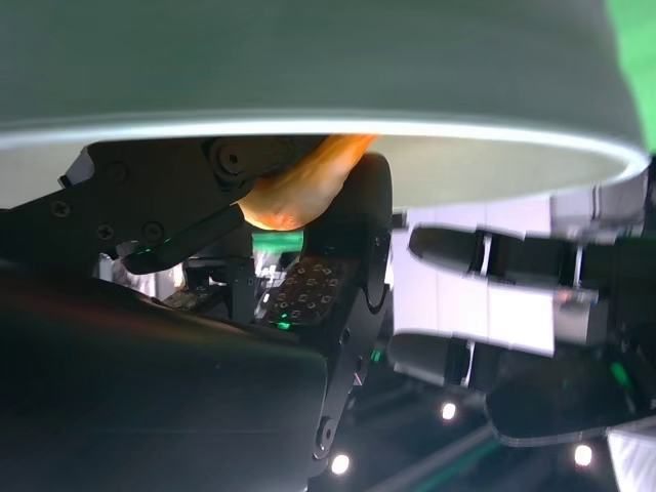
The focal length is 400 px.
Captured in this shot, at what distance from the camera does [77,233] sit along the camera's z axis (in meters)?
0.068

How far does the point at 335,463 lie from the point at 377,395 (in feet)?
4.239

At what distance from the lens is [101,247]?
0.070 m

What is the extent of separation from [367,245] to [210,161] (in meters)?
0.054

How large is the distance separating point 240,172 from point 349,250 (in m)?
0.046

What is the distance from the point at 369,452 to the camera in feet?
11.817

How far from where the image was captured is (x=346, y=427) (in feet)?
13.305

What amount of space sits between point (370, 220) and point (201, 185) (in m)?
0.055

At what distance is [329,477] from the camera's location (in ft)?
10.927

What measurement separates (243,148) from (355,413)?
4.631 meters

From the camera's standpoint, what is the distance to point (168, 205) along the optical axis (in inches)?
2.97

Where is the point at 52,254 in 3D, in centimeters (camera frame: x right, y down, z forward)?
(-4.7, 0.2, 6.6)

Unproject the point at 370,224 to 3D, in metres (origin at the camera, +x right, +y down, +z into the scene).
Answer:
(0.011, -0.006, 0.118)

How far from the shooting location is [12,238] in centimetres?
6.3

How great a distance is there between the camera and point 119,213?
71 mm

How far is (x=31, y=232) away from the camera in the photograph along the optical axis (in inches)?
2.54

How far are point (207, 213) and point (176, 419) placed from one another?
39mm

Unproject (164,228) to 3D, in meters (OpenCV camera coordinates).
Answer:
(-0.032, -0.003, 0.075)
